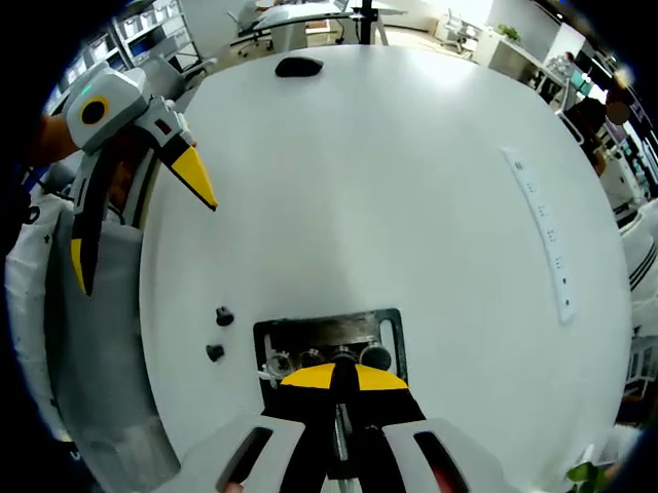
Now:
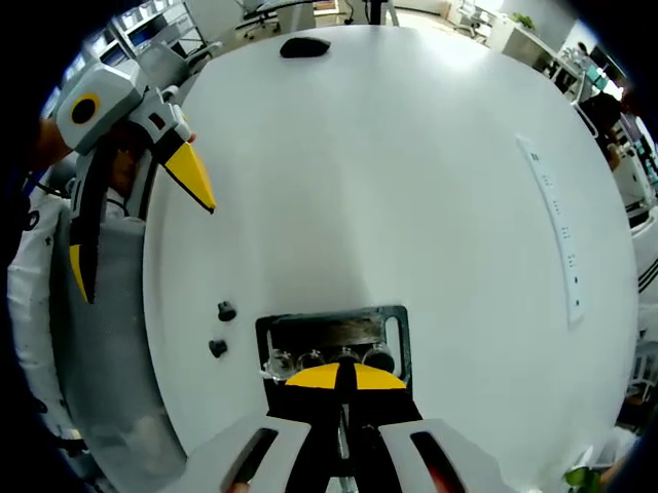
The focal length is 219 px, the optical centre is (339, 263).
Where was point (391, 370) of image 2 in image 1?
[386, 368]
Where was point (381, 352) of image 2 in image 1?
[377, 349]
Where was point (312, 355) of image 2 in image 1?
[310, 354]
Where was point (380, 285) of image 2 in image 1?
[373, 288]
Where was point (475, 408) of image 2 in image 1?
[471, 407]
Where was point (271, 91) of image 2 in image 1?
[268, 106]
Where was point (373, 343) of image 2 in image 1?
[369, 341]
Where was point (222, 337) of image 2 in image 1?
[219, 341]
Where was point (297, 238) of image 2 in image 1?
[293, 245]
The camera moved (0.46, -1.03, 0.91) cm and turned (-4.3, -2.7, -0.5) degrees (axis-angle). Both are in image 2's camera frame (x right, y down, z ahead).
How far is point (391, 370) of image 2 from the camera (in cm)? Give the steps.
Same point in image 1: (386, 368)
Lens distortion: too large to triangulate
Depth ~ 12.0 cm
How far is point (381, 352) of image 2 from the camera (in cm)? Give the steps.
Same point in image 1: (377, 349)
Lens distortion: too large to triangulate
Depth ~ 12.3 cm
